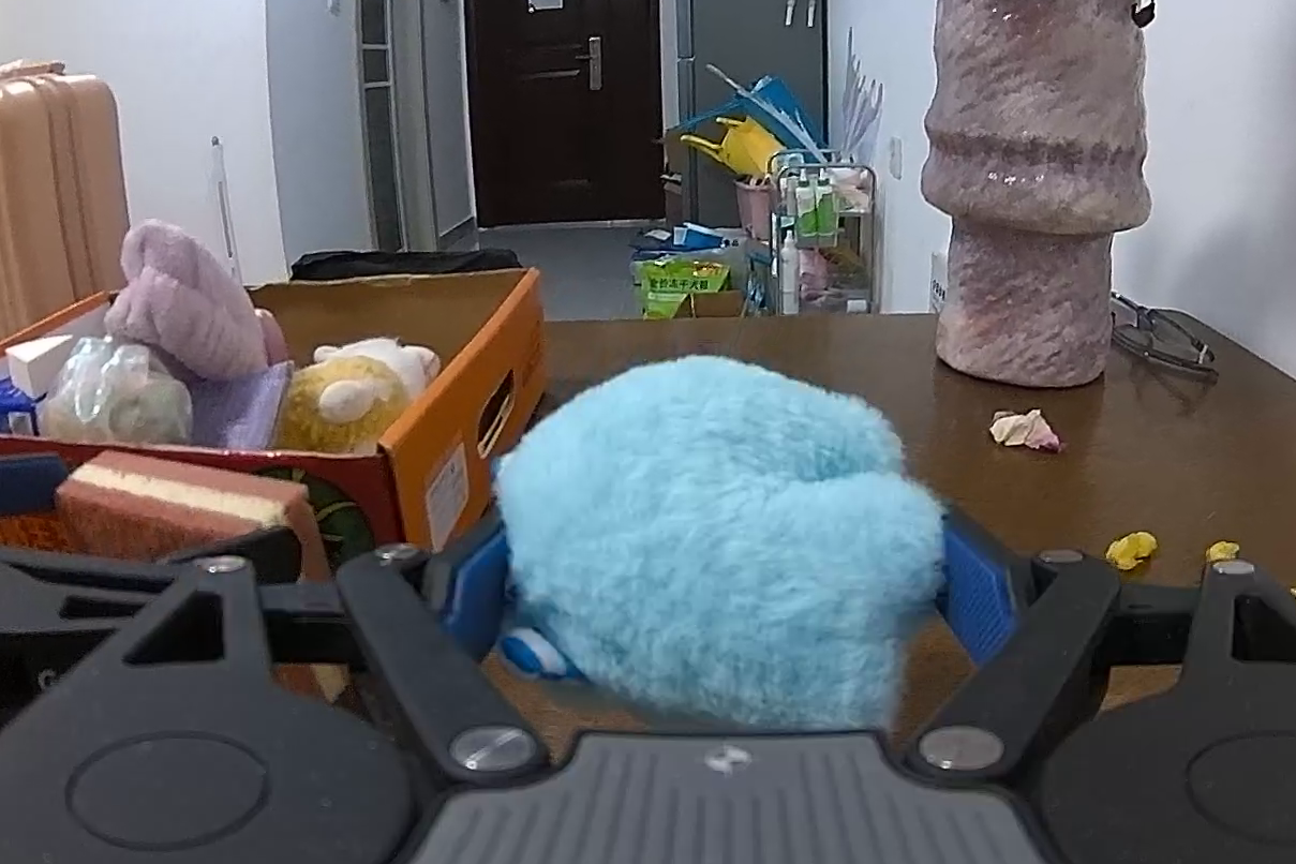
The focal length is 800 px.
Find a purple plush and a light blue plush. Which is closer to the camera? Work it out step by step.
Purple plush: at (183, 304), depth ≈ 25.9 cm
Light blue plush: at (726, 542), depth ≈ 11.0 cm
Compare the depths: 11.0 < 25.9
Answer: light blue plush
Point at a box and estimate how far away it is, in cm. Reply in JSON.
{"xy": [421, 489], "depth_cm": 24.3}
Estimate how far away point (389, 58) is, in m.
3.509
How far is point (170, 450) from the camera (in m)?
0.212
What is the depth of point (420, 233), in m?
3.907
